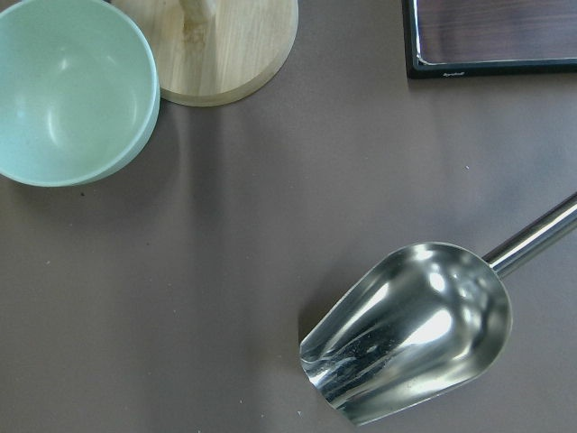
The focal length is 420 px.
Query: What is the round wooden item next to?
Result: It is next to the pale green bowl.
Query: Taking depth into account, what's the distance between the surface at column 104, row 411 and the metal scoop at column 410, row 329?
Result: Roughly 9.3 in
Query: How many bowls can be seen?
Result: There is one bowl.
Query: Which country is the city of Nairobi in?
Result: Kenya
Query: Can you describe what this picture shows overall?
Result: A shiny metal scoop lies on a plain grey-brown surface, with its handle running off the right side. A pale green bowl and a round wooden item are at the upper left. A dark-edged object with a brown, wood-like face is partly visible at the upper right.
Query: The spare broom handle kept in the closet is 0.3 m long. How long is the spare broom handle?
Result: 0.3 m
